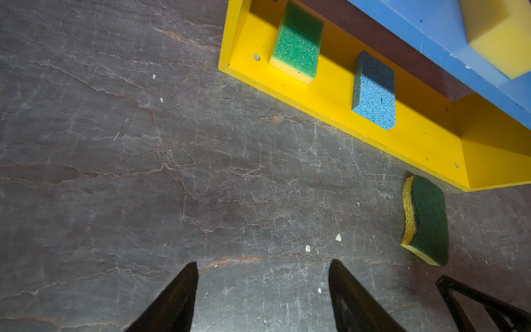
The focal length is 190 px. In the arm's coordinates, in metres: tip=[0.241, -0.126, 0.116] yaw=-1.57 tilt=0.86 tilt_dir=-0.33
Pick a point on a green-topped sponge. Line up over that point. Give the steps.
Green-topped sponge: pixel (297, 40)
Going straight down, the gripper lands at: (224, 253)
Error right in the picture ≈ 0.083 m
Error up in the picture ≈ 0.263 m
Picture right, in the arm's axes = (cos(yaw), sin(yaw)) = (cos(-1.57), sin(-1.57)) = (0.001, -1.000)
Picture up, in the arm's axes = (-sin(yaw), cos(yaw)) = (1.000, 0.001)
Move = error right × picture right + error up × picture up = 0.083 × (0.001, -1.000) + 0.263 × (1.000, 0.001) = (0.263, -0.083) m
New position = tip + move = (0.241, -0.126) + (0.263, -0.083) = (0.504, -0.209) m
Distance to move = √(0.263² + (-0.083)²) = 0.276 m
Lined up to begin with (within 0.02 m)? 0.276 ≥ 0.02, so no
